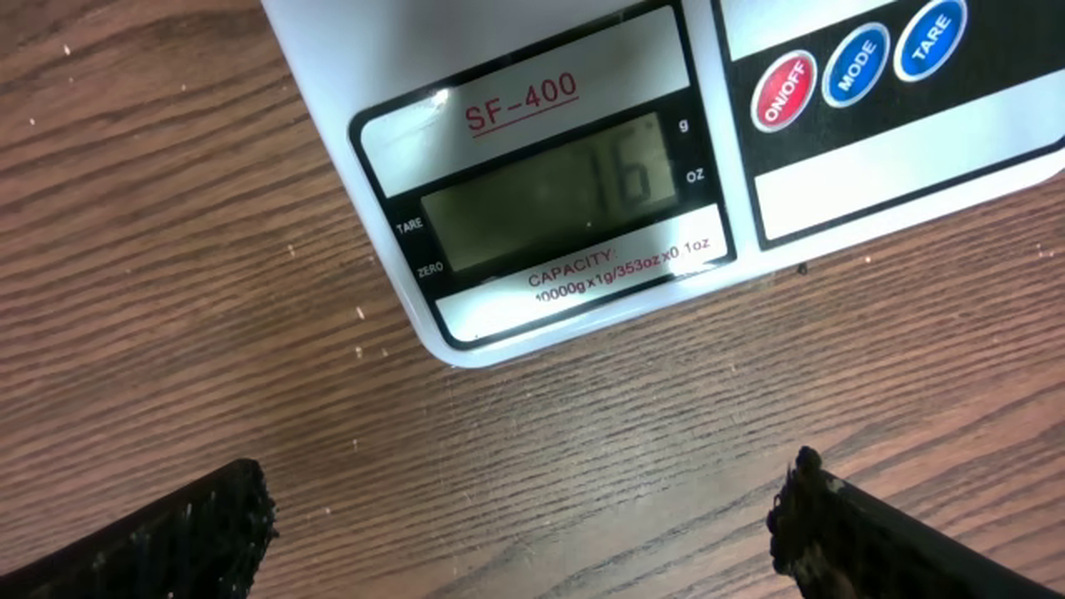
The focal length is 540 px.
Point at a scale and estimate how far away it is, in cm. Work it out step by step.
Position in the image: (608, 155)
Endpoints: (345, 183), (1032, 183)
Span in the image = 1032 - 345 = 687 px
Real span ~ 14.7 cm
Distance = focal length * real span / span in the image = 540 * 14.7 / 687 = 11.6 cm
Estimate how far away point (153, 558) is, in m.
0.069
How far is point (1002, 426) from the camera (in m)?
0.148
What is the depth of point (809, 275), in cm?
13.6
